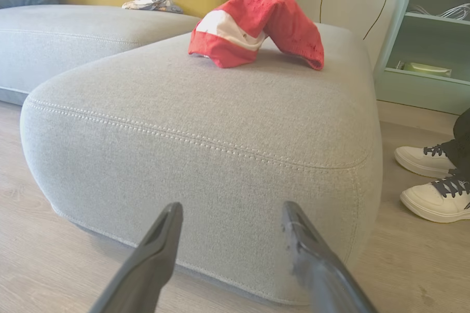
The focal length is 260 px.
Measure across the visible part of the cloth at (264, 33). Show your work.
Actual span ≈ 20.3 cm
Edge pixels: (192, 32), (319, 35)
Span in the image = sqrt((319 - 192)^2 + (35 - 32)^2) = 127 px
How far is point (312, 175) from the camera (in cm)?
27.1
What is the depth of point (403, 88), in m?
1.328
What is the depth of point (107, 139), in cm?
33.2
